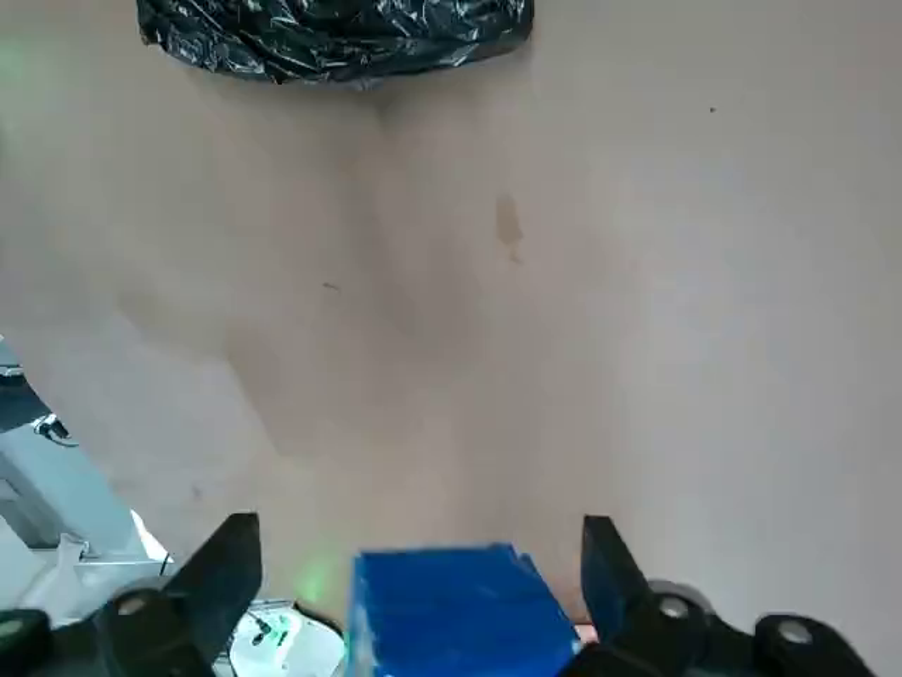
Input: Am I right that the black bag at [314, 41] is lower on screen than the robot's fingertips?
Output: No.
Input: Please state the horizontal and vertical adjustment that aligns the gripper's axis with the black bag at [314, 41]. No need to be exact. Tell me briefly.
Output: Go 11 centimeters to the left and 26 centimeters up.
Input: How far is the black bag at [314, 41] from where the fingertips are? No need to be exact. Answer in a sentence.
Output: Right now, the black bag is 43 centimeters from the gripper tips.
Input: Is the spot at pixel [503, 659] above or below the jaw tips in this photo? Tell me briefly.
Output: In the photo, the spot at pixel [503, 659] is below the jaw tips.
